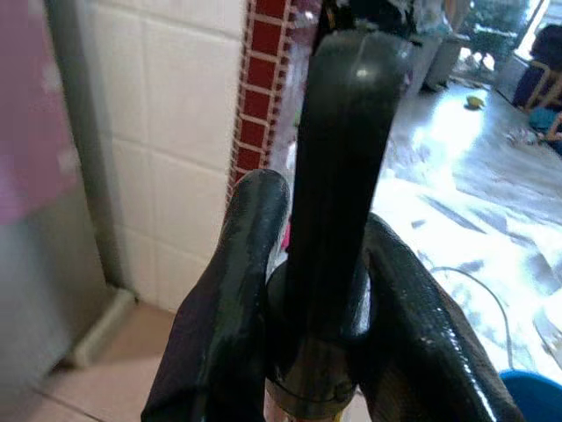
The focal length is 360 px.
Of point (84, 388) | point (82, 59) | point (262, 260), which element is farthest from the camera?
point (84, 388)

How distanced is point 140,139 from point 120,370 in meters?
0.559

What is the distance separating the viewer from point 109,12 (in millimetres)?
602

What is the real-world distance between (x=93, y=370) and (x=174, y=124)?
24.65 inches

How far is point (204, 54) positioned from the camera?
1.906 ft

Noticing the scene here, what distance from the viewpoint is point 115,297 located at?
3.033ft

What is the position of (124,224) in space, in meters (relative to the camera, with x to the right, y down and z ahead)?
(-0.379, 0.036, 0.868)

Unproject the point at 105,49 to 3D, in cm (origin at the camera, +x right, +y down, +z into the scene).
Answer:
(-31.2, -28.6, 64.0)

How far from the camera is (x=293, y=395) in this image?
7.5 centimetres

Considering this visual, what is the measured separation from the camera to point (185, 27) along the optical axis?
57.0 cm

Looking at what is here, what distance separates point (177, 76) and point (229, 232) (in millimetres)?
613

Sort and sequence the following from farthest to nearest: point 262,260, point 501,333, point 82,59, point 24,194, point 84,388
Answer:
point 501,333 → point 84,388 → point 82,59 → point 24,194 → point 262,260

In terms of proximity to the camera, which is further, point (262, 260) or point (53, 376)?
point (53, 376)

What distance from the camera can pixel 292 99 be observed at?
63.7 centimetres

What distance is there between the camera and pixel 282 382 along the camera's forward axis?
0.074 metres

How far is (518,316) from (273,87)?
1.159 metres

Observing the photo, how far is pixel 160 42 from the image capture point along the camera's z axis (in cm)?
59.9

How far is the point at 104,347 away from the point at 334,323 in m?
0.987

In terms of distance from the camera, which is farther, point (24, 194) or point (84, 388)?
point (84, 388)

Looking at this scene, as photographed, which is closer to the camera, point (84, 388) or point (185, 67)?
point (185, 67)

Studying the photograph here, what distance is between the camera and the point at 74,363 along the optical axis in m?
0.839

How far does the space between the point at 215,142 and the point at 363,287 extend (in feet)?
2.032

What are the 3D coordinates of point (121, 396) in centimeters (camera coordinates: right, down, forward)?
(-36.7, 43.0, 82.7)
